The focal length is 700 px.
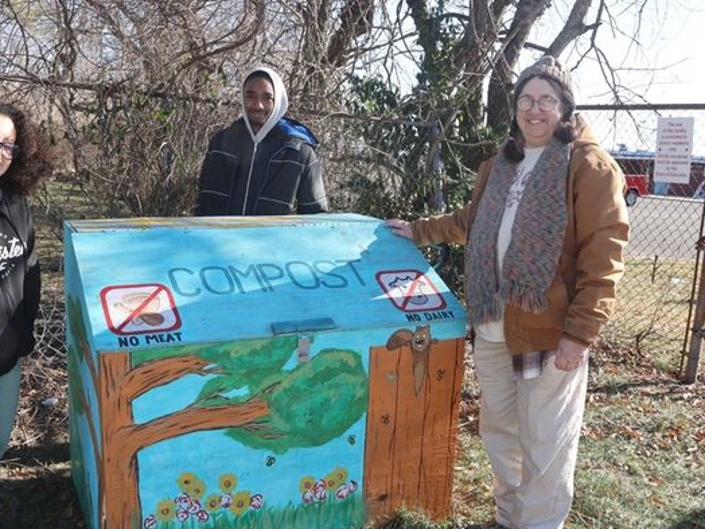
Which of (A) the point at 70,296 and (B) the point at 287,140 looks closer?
(A) the point at 70,296

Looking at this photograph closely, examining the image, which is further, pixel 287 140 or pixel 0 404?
pixel 287 140

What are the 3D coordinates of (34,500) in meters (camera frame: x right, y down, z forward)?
(-1.44, 1.07, 3.12)

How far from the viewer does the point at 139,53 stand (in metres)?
4.74

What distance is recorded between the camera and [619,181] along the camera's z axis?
7.87 ft

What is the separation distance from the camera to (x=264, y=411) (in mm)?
2424

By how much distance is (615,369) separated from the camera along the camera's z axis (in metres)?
5.38

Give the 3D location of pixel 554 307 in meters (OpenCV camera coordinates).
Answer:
(0.69, 0.15, 2.45)

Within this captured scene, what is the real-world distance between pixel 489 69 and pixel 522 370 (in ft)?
12.0

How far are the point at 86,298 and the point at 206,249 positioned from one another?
0.54 m

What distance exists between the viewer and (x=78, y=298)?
7.97 ft

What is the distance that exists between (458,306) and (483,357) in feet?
0.71

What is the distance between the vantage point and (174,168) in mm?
4466

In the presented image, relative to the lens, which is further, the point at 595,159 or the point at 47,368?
the point at 47,368

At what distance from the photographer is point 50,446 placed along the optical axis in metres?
3.67

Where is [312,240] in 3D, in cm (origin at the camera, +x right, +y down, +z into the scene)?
(-16, -10, 290)

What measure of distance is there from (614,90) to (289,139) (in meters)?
3.64

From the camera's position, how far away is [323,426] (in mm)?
2547

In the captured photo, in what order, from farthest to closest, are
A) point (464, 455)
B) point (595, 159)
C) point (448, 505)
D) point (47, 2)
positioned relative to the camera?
point (47, 2)
point (464, 455)
point (448, 505)
point (595, 159)

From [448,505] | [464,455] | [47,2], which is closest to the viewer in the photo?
[448,505]

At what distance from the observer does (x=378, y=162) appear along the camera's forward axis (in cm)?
510

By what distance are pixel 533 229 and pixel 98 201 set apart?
117 inches

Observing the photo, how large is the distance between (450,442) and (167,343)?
1254 millimetres
